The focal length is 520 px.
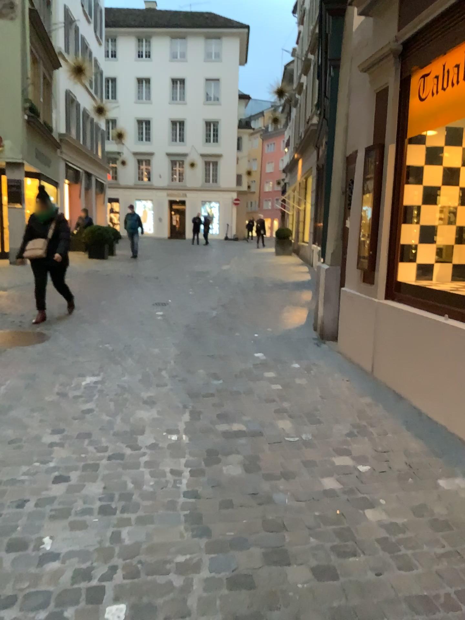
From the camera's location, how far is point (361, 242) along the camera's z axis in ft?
15.1

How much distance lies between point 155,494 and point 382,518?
3.29 ft

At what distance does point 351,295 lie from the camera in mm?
4586

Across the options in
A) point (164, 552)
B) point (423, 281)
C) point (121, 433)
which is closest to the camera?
point (164, 552)

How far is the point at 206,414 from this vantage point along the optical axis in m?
3.27

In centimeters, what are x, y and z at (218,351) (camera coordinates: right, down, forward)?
(-12, 43, 461)

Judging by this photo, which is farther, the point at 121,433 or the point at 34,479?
the point at 121,433

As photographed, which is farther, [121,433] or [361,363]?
[361,363]

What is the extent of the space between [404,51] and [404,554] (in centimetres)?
340

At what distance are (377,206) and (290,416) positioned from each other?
6.15ft

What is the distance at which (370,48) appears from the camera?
4129 mm

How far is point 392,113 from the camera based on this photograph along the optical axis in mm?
3906

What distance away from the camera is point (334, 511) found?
222 cm

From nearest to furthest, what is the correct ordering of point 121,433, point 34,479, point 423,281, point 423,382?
point 34,479 < point 121,433 < point 423,382 < point 423,281

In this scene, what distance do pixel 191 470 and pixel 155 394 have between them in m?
1.09

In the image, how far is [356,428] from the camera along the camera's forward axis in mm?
3041

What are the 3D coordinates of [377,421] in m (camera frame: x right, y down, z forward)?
(0.89, 0.72, 3.14)

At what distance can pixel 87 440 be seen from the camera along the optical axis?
9.48ft

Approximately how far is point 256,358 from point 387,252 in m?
1.39

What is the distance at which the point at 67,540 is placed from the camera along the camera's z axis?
2.02 m

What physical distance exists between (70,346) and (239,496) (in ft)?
9.56

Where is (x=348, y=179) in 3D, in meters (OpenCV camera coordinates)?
(1.08, -1.14, 4.73)
